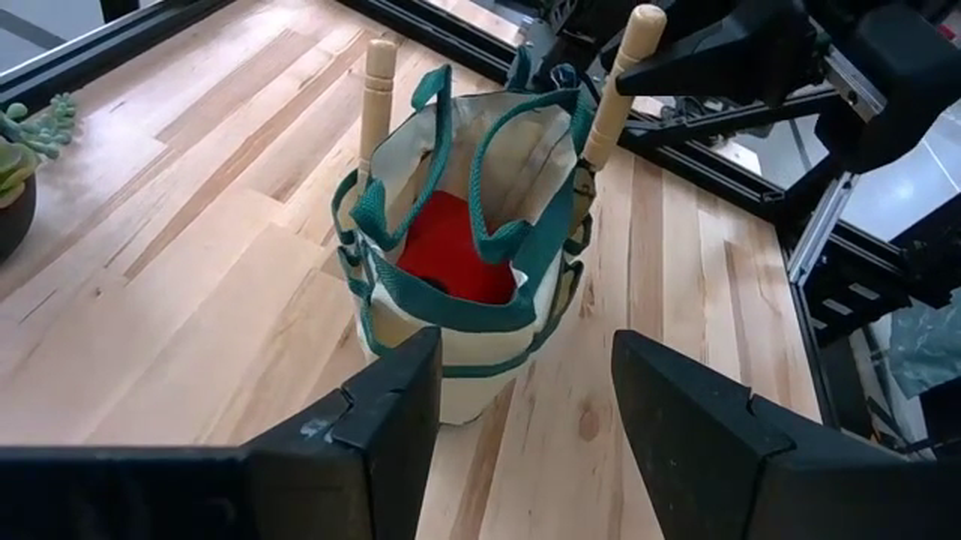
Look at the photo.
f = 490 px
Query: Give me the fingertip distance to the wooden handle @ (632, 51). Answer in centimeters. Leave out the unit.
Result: 19.6
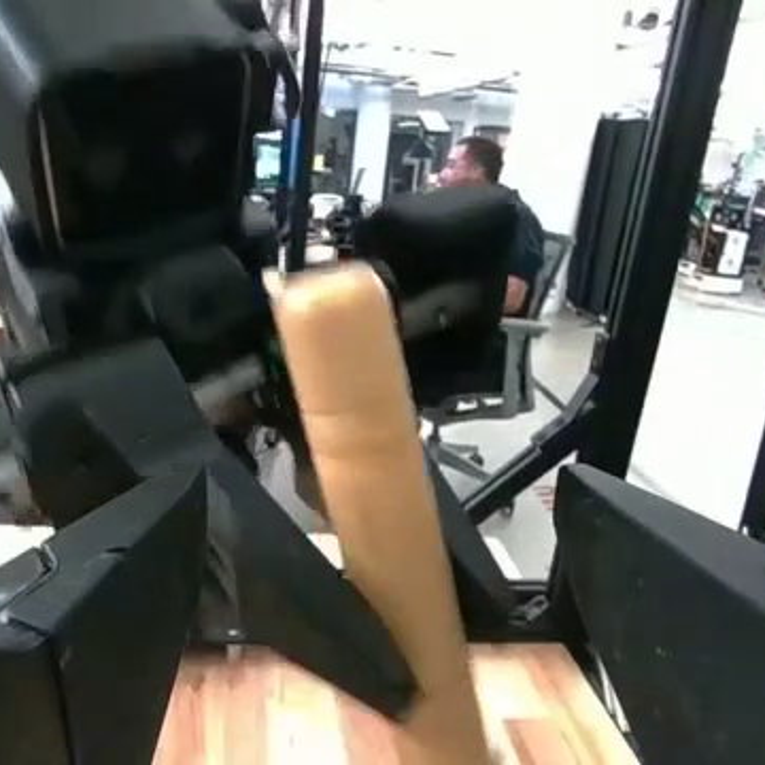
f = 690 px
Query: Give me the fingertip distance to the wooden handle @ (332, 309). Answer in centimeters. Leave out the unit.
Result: 3.3
